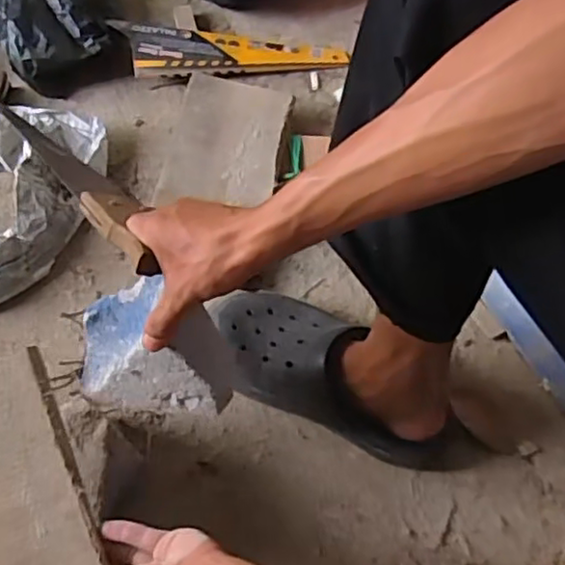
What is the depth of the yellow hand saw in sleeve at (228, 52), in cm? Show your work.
Edges: (112, 27), (349, 56)
Real size ≈ 35.0 cm
Apparent size = √((349 − 112)² + (56 − 27)²) = 239 px
Focal length ≈ 660 px
Distance = focal length × real size / apparent size = 660 × 35.0 / 239 = 96.7 cm
